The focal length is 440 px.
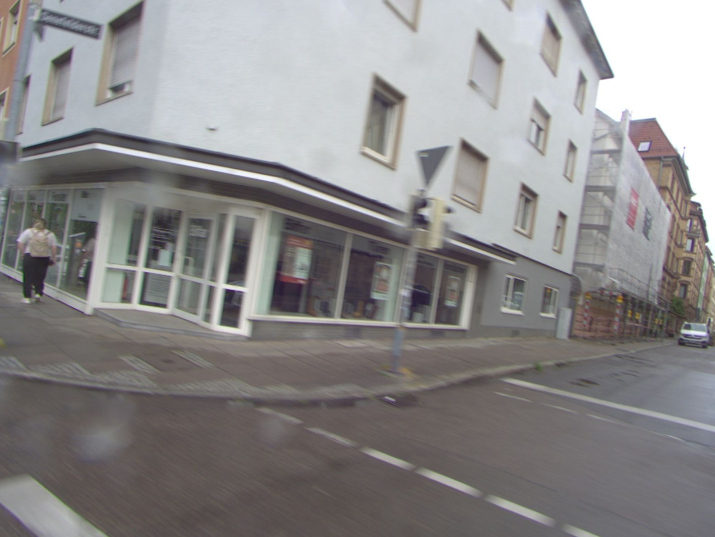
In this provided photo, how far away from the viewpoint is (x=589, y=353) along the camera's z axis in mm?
15671

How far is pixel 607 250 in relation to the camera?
2643 centimetres

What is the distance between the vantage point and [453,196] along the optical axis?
41.7ft

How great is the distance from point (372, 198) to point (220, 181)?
358 centimetres

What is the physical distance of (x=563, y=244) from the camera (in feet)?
66.4

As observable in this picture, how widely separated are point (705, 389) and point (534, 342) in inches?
216

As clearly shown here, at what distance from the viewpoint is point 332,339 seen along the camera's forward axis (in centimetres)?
938

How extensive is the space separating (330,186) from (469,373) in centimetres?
428

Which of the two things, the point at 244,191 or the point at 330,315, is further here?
the point at 330,315

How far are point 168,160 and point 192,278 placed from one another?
11.6 ft

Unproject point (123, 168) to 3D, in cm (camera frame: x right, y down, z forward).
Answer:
(-417, -171, 800)

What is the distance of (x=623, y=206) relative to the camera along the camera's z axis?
78.1ft

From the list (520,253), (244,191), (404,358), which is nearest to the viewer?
(244,191)

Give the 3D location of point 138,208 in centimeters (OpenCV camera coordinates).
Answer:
(-505, -133, 1035)

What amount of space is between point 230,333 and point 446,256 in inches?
268

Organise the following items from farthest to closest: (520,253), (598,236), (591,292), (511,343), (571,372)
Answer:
1. (591,292)
2. (598,236)
3. (520,253)
4. (511,343)
5. (571,372)

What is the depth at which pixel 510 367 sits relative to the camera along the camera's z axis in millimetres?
9671

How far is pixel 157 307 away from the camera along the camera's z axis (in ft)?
31.9

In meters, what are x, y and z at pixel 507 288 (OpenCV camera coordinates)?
(6.16, 0.81, 17.94)

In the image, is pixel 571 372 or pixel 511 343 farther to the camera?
pixel 511 343

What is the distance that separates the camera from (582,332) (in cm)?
2393

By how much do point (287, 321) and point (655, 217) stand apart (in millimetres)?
33285

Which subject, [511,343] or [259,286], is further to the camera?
[511,343]
